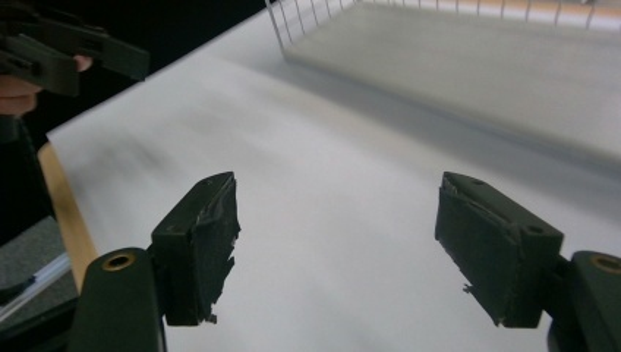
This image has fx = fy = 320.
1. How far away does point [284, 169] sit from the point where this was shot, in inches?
11.4 inches from the camera.
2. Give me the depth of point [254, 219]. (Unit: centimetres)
Around 26.1 centimetres.
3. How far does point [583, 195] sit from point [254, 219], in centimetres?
Roughly 23.1 centimetres in a straight line.
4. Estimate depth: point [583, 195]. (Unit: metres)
Depth: 0.205 metres.
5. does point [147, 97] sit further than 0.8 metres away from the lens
no
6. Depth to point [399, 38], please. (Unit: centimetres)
It's 37.3 centimetres away.
